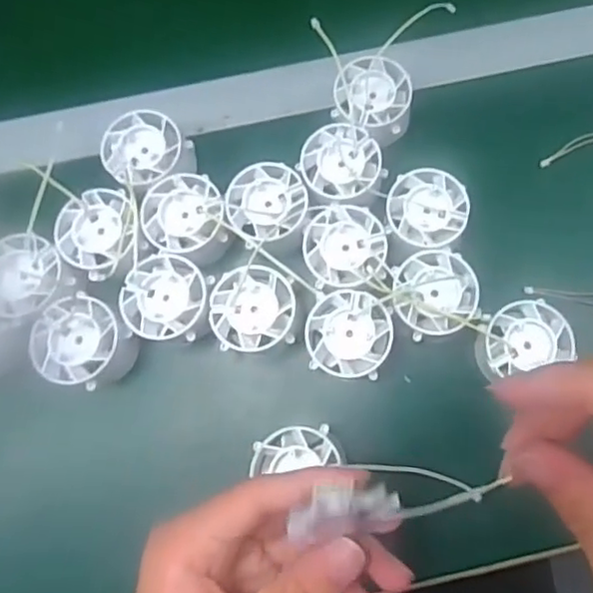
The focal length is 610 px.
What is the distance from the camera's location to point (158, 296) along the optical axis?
1.217 feet

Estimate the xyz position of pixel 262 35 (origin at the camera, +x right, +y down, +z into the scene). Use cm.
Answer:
(-3.5, -27.3, 61.1)

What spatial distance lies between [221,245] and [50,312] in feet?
0.337

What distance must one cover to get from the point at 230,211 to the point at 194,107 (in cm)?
9.6

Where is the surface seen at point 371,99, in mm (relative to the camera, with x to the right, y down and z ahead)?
(49, -127, 374)

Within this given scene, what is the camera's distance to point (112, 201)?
38.4cm

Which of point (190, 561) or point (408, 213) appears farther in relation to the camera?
point (408, 213)

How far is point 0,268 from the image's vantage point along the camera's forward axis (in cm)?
37.8

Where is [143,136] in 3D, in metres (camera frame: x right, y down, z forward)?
(-0.094, -0.103, 0.385)

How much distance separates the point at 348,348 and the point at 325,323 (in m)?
0.019

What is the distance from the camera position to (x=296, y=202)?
36.7cm

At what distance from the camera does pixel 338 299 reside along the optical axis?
35.4cm

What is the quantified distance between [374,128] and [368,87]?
1.09 inches

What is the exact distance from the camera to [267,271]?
1.193 ft

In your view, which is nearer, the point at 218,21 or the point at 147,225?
the point at 147,225

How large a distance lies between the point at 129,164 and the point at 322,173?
120 millimetres

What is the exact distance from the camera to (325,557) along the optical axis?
0.246 meters

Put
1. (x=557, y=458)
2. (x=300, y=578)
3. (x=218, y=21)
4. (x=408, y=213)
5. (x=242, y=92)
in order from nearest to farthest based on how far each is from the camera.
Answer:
1. (x=557, y=458)
2. (x=300, y=578)
3. (x=408, y=213)
4. (x=242, y=92)
5. (x=218, y=21)

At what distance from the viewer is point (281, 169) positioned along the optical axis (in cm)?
37.4

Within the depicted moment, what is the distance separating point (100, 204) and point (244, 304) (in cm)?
10.9

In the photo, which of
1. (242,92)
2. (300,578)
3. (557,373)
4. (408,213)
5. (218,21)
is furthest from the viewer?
(218,21)

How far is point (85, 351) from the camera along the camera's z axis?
37.1 centimetres

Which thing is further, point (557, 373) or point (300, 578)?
point (300, 578)
